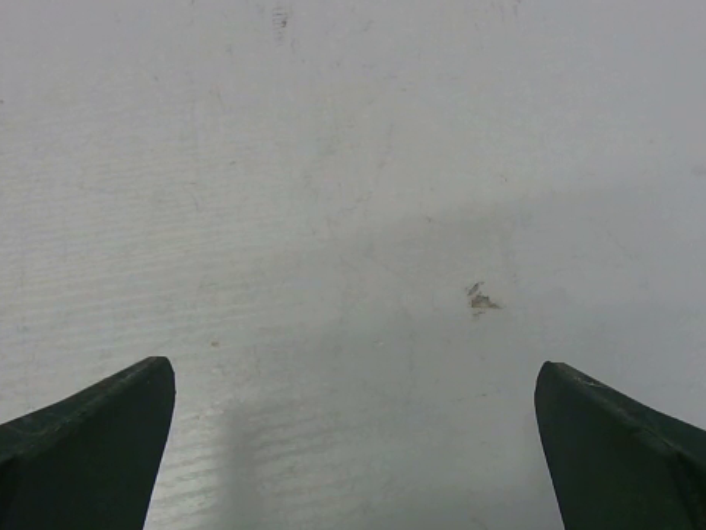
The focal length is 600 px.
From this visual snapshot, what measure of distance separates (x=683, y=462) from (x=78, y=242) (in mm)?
197

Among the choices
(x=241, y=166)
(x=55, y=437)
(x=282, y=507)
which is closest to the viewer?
(x=55, y=437)

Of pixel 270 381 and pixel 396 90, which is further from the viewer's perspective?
pixel 396 90

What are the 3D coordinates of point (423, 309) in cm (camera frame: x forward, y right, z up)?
(20.2, 2.4, -1.5)

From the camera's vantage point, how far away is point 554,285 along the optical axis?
205 mm

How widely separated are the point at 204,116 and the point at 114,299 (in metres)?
0.08

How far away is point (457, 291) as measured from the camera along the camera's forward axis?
8.06 inches

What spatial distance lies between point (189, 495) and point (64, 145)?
5.43 inches

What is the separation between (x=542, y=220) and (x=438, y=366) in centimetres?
6.7

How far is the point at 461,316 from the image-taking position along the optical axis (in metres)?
0.20

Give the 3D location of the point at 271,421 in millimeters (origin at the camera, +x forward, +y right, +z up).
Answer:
(188, -26, -49)

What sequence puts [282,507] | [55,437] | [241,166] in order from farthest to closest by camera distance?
[241,166] > [282,507] > [55,437]

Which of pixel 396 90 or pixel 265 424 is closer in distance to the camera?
pixel 265 424

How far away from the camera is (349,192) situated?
0.722 ft

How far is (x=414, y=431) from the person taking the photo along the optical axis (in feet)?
0.61

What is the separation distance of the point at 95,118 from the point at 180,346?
99 mm

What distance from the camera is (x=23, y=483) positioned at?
0.270 ft

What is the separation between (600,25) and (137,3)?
7.59 inches

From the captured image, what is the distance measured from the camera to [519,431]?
7.32 inches

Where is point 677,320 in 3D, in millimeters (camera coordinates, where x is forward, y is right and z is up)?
(200, 111, -19)

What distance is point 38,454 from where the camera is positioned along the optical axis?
8.7 centimetres

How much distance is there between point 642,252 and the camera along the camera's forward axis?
210 mm
